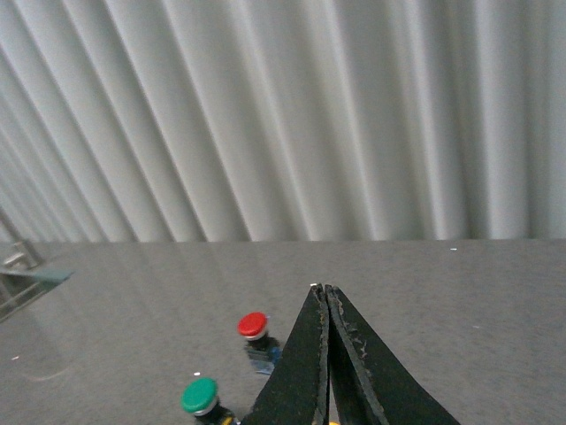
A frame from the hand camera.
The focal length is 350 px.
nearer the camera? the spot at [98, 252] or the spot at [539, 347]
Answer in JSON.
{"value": "spot at [539, 347]"}
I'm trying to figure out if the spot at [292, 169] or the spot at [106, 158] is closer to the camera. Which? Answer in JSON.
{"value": "spot at [292, 169]"}
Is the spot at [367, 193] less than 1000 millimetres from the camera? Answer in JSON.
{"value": true}
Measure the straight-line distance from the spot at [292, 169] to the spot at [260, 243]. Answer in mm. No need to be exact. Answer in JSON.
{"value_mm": 185}
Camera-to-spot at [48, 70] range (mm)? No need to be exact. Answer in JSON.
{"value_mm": 795}
